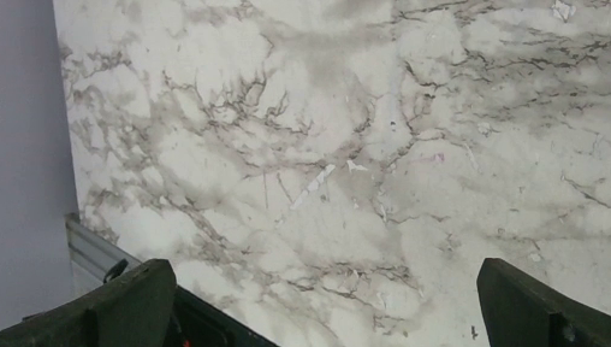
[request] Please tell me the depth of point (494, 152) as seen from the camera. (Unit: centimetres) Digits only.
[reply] 27.4
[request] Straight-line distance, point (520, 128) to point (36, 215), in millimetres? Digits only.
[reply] 677
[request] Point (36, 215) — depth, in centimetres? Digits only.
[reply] 73.6
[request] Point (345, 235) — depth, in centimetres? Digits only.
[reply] 36.7
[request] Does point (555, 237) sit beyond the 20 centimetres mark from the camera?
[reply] yes
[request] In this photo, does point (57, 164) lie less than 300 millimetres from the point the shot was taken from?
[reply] no
